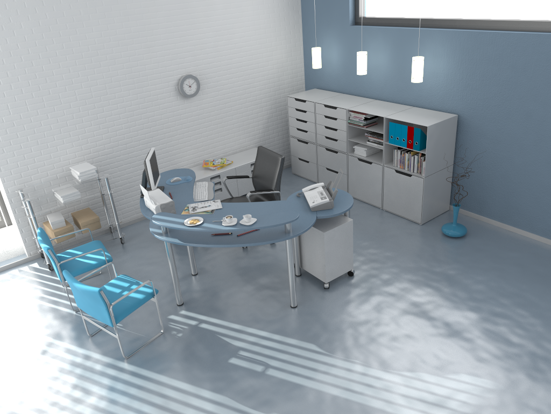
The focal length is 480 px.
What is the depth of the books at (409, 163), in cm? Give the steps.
Edge pixels: (409, 152), (408, 171)
Actual size ≈ 21.0 cm
Size in the image = √((409 - 408)² + (171 - 152)²) = 19 px
Distance from the camera = focal length · actual size / size in the image = 480 · 21.0 / 19 = 530.5 cm
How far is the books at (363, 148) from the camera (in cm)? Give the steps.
Edge pixels: (353, 146), (368, 149)
Actual size ≈ 18.4 cm
Size in the image = √((368 - 353)² + (149 - 146)²) = 15 px
Distance from the camera = focal length · actual size / size in the image = 480 · 18.4 / 15 = 588.8 cm
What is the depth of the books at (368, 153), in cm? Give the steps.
Edge pixels: (354, 151), (379, 151)
Actual size ≈ 31.6 cm
Size in the image = 379 - 354 = 25 px
Distance from the camera = focal length · actual size / size in the image = 480 · 31.6 / 25 = 606.7 cm
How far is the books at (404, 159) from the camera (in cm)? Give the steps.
Edge pixels: (406, 150), (405, 170)
Actual size ≈ 22.6 cm
Size in the image = √((406 - 405)² + (170 - 150)²) = 20 px
Distance from the camera = focal length · actual size / size in the image = 480 · 22.6 / 20 = 542.4 cm
